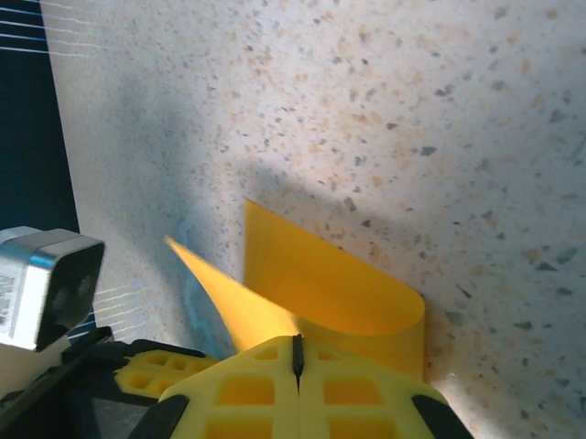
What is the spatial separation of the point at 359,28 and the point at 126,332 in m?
0.428

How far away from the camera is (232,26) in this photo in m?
0.136

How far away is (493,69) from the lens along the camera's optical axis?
6.8 cm

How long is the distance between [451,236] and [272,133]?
7.2 centimetres

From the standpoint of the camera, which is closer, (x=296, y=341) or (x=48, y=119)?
(x=296, y=341)

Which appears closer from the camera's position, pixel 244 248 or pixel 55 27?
pixel 244 248

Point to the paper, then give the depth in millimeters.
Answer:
(320, 283), 119 millimeters

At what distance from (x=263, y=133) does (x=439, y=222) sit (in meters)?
0.074

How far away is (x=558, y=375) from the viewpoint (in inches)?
2.68

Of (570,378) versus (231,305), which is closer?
(570,378)

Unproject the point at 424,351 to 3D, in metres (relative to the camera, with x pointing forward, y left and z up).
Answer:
(0.091, -0.033, -0.033)

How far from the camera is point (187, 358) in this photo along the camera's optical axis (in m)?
0.185

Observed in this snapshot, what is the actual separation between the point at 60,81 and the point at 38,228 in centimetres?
26.0

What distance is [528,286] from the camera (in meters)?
0.069

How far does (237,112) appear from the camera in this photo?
14.3 centimetres

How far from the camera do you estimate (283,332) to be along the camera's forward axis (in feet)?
0.339

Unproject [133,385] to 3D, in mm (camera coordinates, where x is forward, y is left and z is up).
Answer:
(159, 72, -73)

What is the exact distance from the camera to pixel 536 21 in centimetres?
6.1
